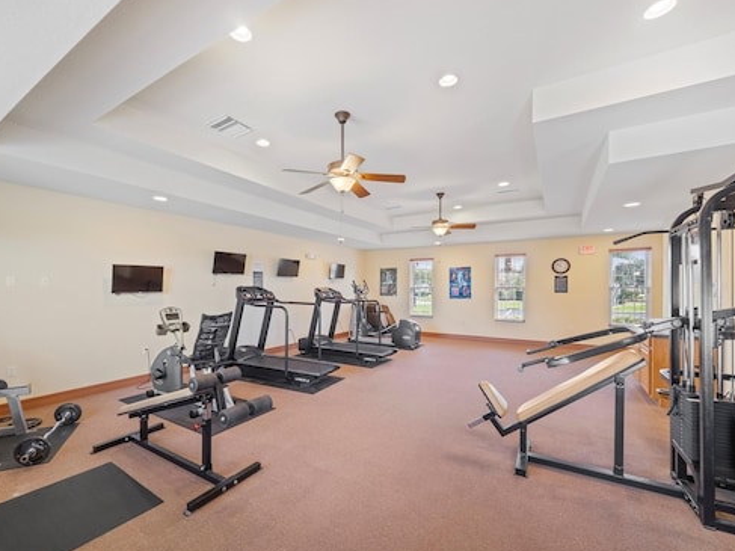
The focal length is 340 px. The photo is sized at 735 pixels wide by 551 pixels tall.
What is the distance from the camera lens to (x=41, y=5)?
1.47m

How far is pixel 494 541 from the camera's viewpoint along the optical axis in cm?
190

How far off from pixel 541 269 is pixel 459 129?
5636 millimetres

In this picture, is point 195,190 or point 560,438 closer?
point 560,438

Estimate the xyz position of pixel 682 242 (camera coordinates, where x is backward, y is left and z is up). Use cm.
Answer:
(-271, -231, 23)

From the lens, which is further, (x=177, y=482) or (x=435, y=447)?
(x=435, y=447)

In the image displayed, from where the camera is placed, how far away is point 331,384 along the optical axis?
4913mm

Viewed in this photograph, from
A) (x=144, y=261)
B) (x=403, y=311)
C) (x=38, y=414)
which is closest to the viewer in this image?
(x=38, y=414)

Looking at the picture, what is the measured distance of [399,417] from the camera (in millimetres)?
3708

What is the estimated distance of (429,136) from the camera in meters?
4.23

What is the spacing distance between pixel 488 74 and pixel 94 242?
5.14 m

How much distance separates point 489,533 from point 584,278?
296 inches

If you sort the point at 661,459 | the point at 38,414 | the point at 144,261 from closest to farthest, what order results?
the point at 661,459
the point at 38,414
the point at 144,261

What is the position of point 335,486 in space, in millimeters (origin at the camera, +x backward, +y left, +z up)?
(-2339, 240, -1512)

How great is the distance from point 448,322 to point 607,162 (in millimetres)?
6583

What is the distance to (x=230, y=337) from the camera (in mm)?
5359

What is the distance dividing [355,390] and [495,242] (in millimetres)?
5956

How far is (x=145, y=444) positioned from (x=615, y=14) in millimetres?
4737

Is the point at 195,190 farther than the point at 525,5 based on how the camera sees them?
Yes

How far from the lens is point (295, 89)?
3.13 m

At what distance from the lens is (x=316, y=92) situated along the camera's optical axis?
126 inches

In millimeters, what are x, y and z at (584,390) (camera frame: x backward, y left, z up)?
(-2621, -1597, -867)

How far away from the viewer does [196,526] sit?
6.21ft
